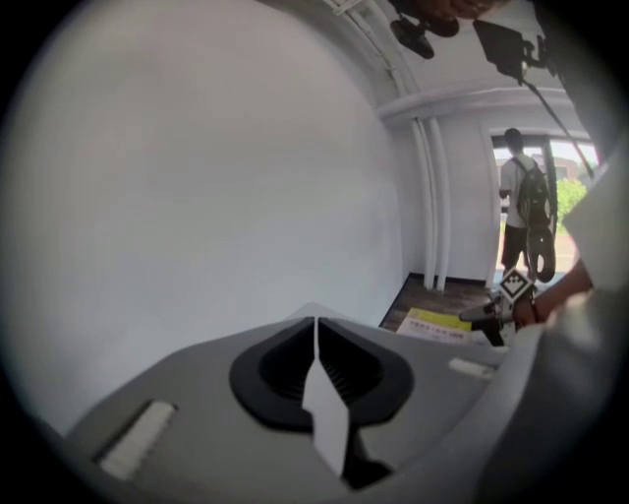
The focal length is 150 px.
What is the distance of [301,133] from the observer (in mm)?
502

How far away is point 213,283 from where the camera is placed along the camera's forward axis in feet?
1.148

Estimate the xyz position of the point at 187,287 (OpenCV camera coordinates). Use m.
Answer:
(-0.315, 0.092, 0.303)

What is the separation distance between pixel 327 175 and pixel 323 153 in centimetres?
10.7

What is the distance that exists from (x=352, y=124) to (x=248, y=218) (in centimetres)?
87.8

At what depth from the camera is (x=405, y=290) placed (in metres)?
1.575

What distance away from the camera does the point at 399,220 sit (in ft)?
4.559

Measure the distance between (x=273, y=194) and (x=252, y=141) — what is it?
0.604 ft

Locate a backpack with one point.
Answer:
(534, 191)

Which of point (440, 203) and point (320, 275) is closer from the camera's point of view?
point (320, 275)

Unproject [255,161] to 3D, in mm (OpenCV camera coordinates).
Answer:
(-176, -273, 399)

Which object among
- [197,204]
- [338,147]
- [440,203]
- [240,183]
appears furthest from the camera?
[440,203]

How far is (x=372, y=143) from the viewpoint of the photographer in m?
0.936

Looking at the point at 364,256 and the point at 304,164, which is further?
the point at 364,256

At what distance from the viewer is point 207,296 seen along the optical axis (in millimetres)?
340

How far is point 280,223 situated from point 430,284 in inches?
73.75

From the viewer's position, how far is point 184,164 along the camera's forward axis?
269 mm

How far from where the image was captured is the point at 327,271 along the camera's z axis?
0.659 m
